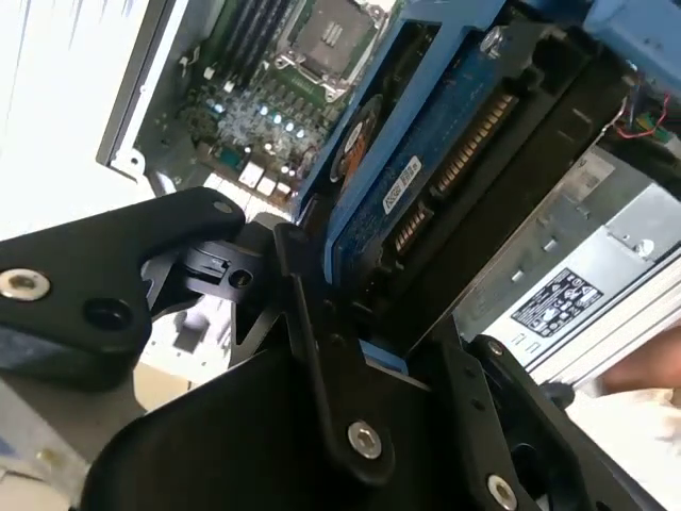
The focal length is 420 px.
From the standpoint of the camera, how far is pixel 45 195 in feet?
1.602

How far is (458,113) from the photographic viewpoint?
93 mm

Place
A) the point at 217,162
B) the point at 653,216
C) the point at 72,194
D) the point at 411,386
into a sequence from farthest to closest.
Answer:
the point at 72,194 > the point at 217,162 > the point at 653,216 > the point at 411,386

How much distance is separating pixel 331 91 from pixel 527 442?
37.7 centimetres

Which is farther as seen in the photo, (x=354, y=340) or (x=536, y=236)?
(x=536, y=236)

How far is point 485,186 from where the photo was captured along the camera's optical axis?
86mm

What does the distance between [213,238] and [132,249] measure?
2.2cm

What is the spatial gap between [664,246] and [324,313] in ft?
1.192

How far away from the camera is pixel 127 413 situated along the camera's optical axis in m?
0.061

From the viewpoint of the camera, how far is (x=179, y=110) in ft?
1.344

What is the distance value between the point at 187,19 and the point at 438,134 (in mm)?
289

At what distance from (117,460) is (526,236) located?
1.313 feet

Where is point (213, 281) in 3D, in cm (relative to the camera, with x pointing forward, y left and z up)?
(10.2, 3.1, -0.5)

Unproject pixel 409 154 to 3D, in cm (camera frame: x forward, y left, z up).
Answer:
(10.7, -1.7, 2.7)

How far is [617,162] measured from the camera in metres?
0.344

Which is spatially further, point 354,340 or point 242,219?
point 242,219

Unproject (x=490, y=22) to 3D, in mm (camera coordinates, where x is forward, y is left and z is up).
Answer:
(92, -33, 52)

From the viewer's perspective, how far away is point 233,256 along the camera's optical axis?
10.0 cm

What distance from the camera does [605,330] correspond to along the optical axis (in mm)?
383

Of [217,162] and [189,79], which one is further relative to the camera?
[217,162]

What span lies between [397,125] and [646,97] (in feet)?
1.102

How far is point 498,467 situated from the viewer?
0.072 meters

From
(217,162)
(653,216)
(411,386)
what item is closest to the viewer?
(411,386)
